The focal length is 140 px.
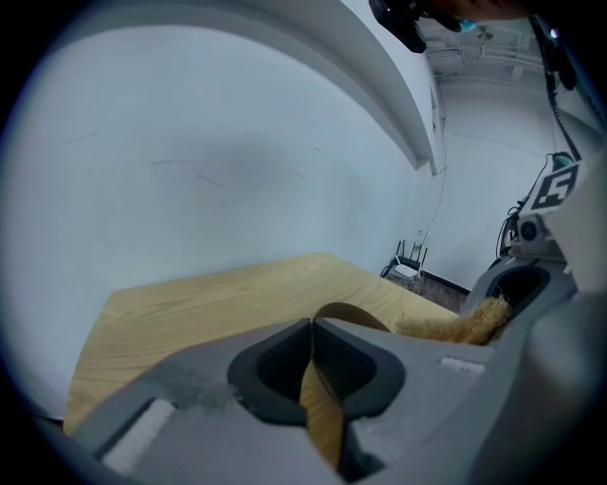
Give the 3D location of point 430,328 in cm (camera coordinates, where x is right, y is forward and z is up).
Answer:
(21.2, 17.9, -14.3)

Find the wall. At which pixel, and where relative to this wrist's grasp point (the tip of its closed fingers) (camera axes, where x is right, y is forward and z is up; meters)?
(237, 170), offset (-0.150, 0.149, 0.209)

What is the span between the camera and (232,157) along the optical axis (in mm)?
244

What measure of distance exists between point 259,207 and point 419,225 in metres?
1.940

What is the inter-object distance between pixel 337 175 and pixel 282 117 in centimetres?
24.8

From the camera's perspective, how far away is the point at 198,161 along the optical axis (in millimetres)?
206

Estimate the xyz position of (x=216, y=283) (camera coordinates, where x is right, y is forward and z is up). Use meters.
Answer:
(-0.180, 0.254, -0.077)

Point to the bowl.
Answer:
(352, 314)

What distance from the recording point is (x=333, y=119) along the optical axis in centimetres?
35.9

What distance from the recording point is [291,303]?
236mm

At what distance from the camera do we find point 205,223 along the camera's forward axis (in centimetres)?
25.1

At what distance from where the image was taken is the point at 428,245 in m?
1.538

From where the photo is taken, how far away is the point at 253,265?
1.108 ft

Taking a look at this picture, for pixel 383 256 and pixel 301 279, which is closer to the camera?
pixel 301 279

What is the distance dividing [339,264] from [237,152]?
1.202 ft

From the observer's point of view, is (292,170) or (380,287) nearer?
(380,287)

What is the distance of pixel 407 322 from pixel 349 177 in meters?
0.484

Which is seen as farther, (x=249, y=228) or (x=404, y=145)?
(x=404, y=145)

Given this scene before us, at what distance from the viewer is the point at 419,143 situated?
766 millimetres
